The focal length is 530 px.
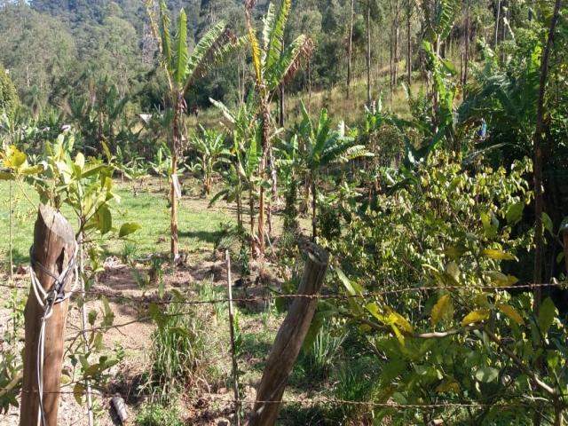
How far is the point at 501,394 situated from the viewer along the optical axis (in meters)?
2.11

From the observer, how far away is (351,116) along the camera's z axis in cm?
2450

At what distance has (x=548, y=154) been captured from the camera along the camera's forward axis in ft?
20.4

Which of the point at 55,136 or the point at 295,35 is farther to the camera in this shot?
the point at 295,35

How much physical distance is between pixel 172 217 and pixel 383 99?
1743cm

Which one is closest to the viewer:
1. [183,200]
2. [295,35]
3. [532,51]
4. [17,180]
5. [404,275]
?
[17,180]

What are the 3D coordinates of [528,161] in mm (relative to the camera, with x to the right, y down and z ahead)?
(1723, -366, 3748)

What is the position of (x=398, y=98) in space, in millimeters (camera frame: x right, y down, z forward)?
(5393, -5435, 25156)

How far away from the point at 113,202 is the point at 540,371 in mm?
12023

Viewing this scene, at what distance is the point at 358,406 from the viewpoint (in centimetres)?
394

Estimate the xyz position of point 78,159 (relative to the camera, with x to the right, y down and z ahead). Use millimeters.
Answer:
(-1125, -294, 2912)

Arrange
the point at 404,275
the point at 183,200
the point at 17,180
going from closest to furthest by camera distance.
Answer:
the point at 17,180 < the point at 404,275 < the point at 183,200

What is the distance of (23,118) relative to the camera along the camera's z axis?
91.7 ft

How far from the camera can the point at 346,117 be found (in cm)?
2462

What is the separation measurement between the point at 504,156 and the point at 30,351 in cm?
655

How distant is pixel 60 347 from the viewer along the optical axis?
76.8 inches

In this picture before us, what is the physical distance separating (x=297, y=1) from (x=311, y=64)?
14.5 metres

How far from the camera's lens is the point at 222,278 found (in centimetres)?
823

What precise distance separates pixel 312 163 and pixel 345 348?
3946 mm

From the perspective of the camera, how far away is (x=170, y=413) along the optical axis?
165 inches

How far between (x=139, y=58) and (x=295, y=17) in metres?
41.5

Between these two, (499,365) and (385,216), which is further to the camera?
(385,216)
